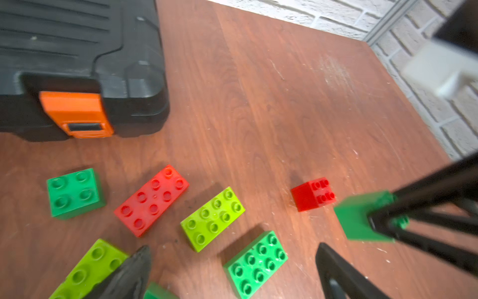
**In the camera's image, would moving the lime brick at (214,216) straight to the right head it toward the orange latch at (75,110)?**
no

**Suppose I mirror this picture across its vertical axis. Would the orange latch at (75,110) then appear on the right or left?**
right

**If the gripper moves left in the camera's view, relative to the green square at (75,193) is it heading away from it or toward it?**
toward it

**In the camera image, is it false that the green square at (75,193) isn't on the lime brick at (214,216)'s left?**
yes

